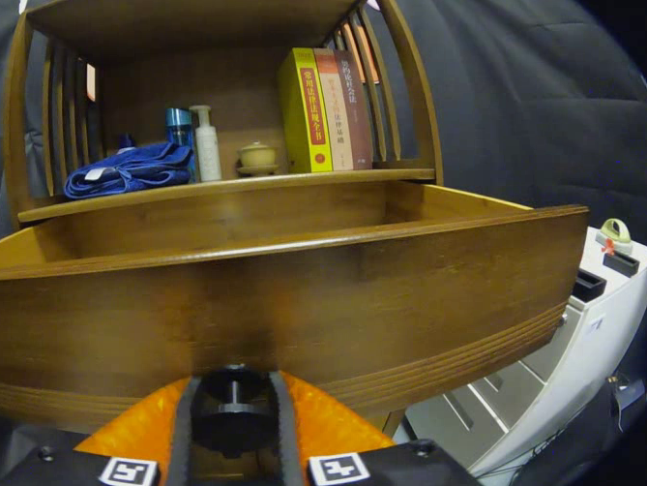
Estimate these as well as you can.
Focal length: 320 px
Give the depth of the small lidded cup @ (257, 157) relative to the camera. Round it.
Roughly 24 inches
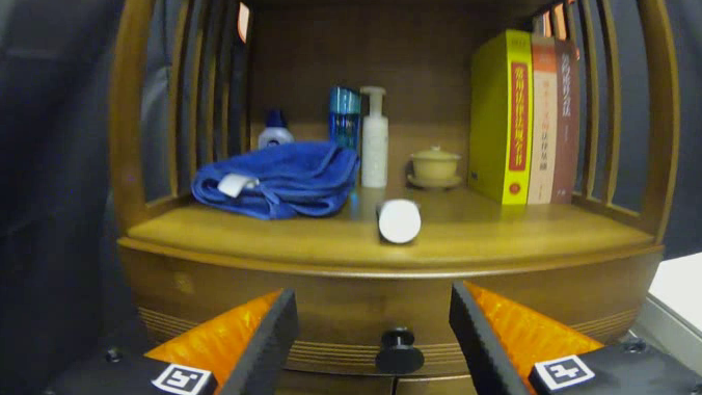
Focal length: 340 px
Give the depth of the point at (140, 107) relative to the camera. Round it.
Roughly 11 inches
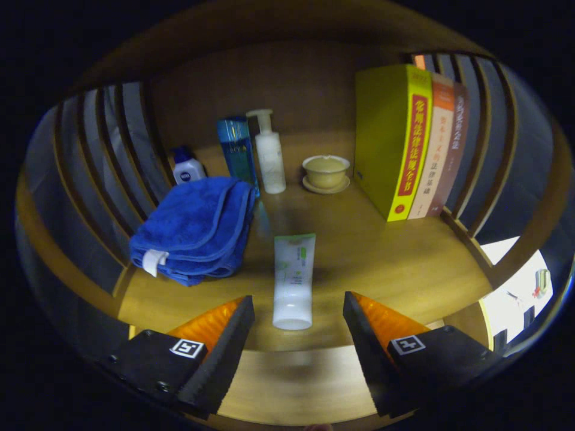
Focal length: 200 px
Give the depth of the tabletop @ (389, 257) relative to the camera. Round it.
Roughly 9 inches
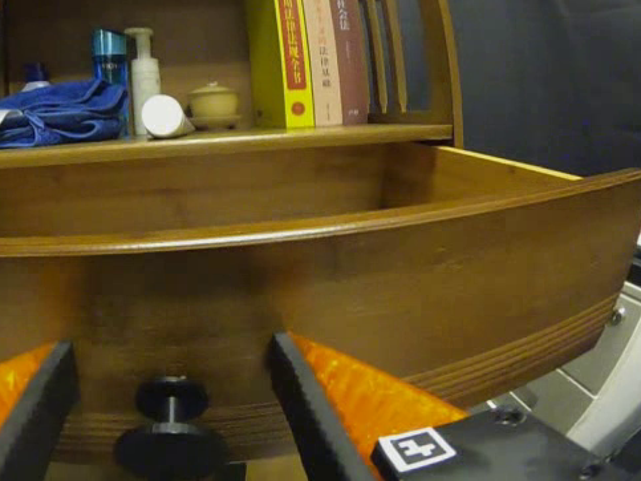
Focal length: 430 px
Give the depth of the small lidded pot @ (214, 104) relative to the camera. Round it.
Roughly 23 inches
